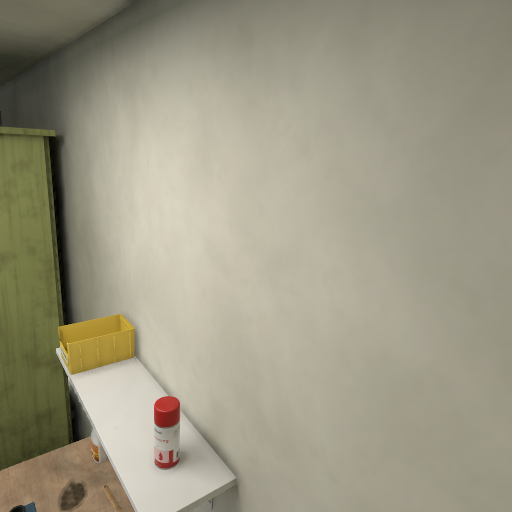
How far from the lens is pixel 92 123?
158.6cm

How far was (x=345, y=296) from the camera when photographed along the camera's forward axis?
632 mm

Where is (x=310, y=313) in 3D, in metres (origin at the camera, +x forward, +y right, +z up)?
(0.702, 0.099, -0.104)

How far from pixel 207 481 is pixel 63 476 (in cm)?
109.9

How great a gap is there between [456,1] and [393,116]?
13.8 centimetres

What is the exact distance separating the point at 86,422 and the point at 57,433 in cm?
16.5

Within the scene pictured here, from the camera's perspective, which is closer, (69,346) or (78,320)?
(69,346)

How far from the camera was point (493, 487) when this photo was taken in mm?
481

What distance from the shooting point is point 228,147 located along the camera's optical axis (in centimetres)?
84.4

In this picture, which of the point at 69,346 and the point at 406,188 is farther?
the point at 69,346

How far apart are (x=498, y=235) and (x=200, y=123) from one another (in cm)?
69.5

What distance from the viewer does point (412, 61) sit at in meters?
0.497

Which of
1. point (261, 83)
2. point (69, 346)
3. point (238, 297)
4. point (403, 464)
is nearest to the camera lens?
point (403, 464)

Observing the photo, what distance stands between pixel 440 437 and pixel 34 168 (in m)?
2.051

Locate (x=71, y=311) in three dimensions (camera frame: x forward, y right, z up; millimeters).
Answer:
(2365, -1123, -338)

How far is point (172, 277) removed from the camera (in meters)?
1.152

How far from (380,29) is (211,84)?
1.440 ft

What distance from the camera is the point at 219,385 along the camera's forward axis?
1.004 m

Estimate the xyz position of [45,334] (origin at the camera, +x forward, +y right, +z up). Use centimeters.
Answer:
(215.6, -116.8, -43.6)

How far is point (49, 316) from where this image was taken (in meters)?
2.144

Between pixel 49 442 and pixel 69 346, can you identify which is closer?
pixel 69 346

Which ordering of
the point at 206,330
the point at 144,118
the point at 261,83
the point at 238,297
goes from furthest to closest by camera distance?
the point at 144,118
the point at 206,330
the point at 238,297
the point at 261,83

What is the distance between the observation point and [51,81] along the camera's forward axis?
2060 mm
